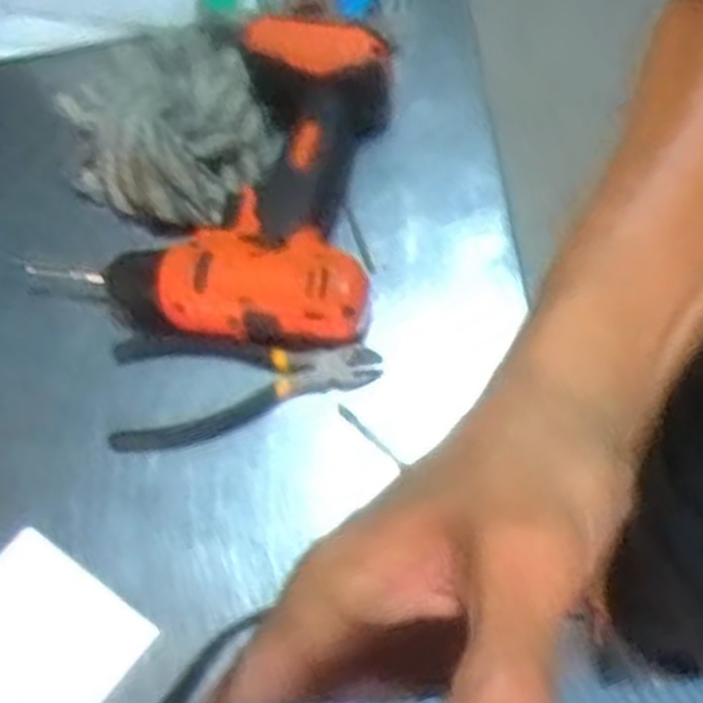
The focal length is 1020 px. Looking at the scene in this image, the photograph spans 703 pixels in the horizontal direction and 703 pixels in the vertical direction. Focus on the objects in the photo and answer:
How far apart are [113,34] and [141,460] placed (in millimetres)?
293

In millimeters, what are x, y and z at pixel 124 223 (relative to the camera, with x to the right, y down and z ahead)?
(-138, -78, 645)

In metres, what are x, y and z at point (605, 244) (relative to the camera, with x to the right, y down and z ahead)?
(0.074, -0.031, 0.295)

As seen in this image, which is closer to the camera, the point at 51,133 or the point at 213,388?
the point at 213,388

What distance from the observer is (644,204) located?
0.982ft

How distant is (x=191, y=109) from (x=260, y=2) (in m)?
0.080

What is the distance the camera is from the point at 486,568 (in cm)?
22.1

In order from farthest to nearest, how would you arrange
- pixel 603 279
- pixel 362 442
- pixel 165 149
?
pixel 165 149 > pixel 362 442 > pixel 603 279

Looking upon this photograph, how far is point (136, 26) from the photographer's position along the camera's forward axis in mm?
689

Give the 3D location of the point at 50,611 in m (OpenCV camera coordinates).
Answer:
(-0.159, 0.139, 0.552)

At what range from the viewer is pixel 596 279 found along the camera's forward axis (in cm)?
28.7

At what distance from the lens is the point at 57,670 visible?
1.764 feet

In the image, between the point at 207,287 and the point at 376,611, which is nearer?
the point at 376,611

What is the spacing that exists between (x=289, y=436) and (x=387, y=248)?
5.13 inches

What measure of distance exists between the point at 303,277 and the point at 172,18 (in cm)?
23.5

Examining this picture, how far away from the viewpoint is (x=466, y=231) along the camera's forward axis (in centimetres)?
62.2

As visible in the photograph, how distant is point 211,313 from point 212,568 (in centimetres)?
14.1

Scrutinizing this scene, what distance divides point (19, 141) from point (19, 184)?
3.4cm

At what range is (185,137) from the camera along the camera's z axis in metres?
0.627

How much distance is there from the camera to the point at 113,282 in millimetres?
616

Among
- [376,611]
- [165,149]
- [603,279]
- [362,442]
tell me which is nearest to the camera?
[376,611]

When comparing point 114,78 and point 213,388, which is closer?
point 213,388

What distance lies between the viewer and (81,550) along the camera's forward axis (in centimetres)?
56.7
